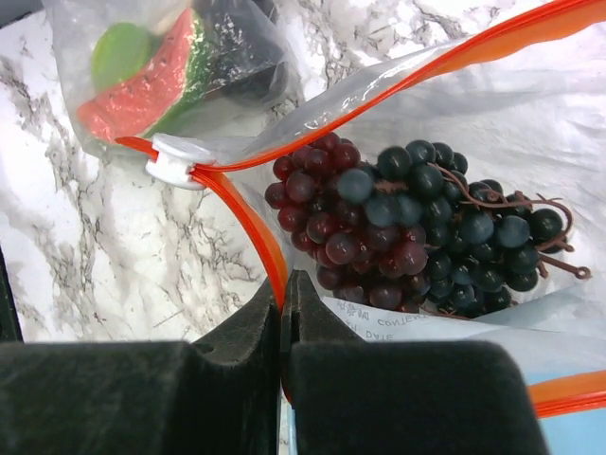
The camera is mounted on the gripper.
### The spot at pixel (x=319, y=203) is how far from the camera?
Approx. 23 centimetres.

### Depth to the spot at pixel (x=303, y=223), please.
Approx. 24 centimetres.

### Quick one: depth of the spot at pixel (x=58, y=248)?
Approx. 36 centimetres.

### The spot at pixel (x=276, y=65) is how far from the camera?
Approx. 30 centimetres.

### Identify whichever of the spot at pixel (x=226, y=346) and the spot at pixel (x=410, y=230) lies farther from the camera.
The spot at pixel (x=410, y=230).

